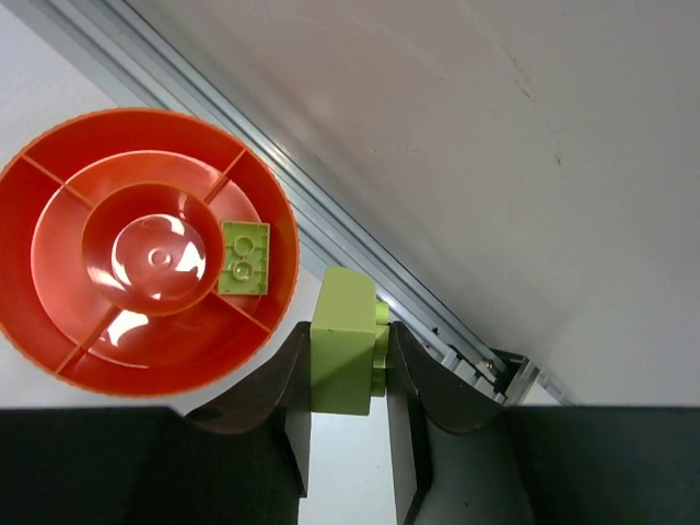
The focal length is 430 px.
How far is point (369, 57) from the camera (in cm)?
21.5
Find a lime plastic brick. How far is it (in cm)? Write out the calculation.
Location: (246, 240)
Edges: (242, 294), (245, 222)
Span in the image = √((245 − 242)² + (294 − 222)²) = 72 px
Physical span ≈ 4.3 cm
Distance from the camera = focal length × physical span / span in the image = 430 × 4.3 / 72 = 25.7 cm
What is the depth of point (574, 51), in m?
0.15
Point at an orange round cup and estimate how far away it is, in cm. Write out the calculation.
Location: (117, 199)
Edges: (149, 109), (149, 395)
Span in the image = 395 − 109 = 286 px
Physical span ≈ 14.4 cm
Distance from the camera = focal length × physical span / span in the image = 430 × 14.4 / 286 = 21.7 cm
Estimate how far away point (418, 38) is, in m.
0.19
